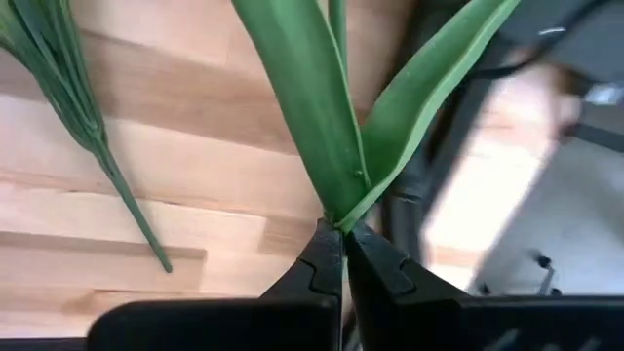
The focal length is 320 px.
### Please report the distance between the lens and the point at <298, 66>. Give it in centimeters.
The camera is 9.1cm from the point at <298, 66>.

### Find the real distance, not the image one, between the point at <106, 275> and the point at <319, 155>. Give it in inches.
They're about 8.5in apart.

